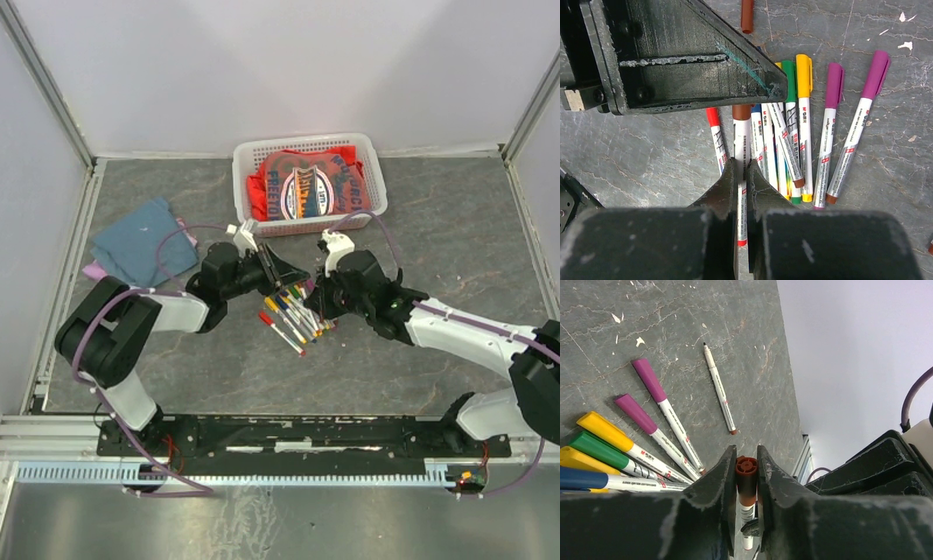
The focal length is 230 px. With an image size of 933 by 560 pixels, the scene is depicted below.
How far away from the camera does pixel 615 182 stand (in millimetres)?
319

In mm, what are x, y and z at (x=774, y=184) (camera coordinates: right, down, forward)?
(28, 43, 226)

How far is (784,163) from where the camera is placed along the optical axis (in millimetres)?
221

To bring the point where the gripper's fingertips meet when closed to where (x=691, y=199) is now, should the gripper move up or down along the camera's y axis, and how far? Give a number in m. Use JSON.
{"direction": "down", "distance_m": 0.053}

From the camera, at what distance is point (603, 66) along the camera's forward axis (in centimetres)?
10.0

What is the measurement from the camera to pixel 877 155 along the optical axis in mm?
201

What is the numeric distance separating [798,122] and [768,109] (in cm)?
3.2

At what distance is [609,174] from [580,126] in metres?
0.094

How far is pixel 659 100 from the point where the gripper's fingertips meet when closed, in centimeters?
6.6

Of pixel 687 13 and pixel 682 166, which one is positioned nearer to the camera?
pixel 687 13

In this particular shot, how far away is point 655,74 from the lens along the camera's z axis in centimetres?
11.3

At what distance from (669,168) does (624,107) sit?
7.43 inches

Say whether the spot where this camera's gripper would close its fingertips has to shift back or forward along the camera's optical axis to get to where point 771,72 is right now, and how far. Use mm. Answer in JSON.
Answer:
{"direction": "back", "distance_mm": 38}

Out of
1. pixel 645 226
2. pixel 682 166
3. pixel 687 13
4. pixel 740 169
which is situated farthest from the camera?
pixel 682 166

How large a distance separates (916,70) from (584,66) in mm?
237

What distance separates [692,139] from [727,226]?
235 mm

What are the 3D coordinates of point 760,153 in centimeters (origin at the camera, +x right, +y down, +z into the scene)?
(1.4, 1.3, 23.2)

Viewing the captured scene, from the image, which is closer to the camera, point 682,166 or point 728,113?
point 728,113

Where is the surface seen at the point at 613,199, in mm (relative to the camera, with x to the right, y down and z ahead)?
(-189, 84, 320)

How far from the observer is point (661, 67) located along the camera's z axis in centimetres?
11.1

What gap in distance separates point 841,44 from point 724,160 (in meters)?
0.163

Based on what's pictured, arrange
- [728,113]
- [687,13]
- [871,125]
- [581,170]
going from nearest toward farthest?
[687,13] → [871,125] → [728,113] → [581,170]

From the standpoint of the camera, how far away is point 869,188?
0.669 ft

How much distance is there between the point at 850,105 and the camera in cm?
21.0

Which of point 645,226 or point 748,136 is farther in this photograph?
point 748,136

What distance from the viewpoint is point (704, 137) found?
265 mm

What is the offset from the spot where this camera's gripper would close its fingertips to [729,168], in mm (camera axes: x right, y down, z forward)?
(-7, -2, -26)
